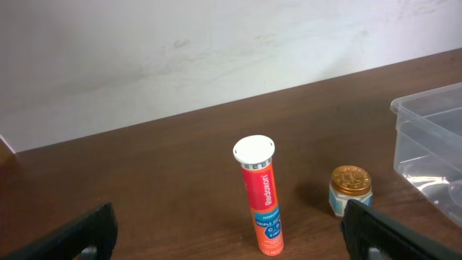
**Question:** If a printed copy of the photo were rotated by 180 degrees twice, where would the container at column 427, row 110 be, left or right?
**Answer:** right

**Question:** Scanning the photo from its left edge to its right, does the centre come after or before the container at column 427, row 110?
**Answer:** before

